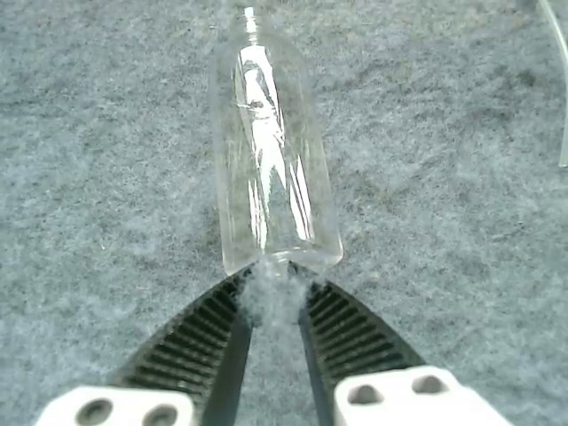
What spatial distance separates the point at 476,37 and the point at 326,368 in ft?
0.574

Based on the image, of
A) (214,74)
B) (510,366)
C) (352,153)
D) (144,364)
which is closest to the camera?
(144,364)

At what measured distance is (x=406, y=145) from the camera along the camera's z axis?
175mm

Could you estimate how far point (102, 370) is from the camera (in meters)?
0.155

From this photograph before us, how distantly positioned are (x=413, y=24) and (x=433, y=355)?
0.152m

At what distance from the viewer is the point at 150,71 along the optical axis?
0.201 metres

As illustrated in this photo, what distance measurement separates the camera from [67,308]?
16.5 centimetres

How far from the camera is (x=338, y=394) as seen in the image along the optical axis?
0.076 m

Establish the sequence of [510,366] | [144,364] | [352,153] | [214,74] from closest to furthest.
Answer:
1. [144,364]
2. [510,366]
3. [352,153]
4. [214,74]

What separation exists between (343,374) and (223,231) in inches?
3.77

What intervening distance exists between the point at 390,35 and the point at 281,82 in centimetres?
5.7

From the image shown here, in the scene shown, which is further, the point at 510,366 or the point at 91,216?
the point at 91,216

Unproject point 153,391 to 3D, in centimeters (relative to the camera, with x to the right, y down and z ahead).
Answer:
(-2.5, 3.5, 7.9)

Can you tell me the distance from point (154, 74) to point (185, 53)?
0.061ft

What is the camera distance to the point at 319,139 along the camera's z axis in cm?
18.0

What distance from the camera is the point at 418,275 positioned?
15.7 centimetres

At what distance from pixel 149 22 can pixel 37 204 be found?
10.9 centimetres

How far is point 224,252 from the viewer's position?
0.543 ft

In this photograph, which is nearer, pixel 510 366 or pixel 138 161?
pixel 510 366

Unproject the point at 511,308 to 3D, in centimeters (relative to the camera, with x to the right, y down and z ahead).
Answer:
(8.5, 3.6, 15.0)

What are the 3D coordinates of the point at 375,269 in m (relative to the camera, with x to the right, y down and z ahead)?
(0.037, 0.022, 0.159)

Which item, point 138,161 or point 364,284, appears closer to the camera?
point 364,284

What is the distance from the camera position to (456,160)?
17.1 centimetres
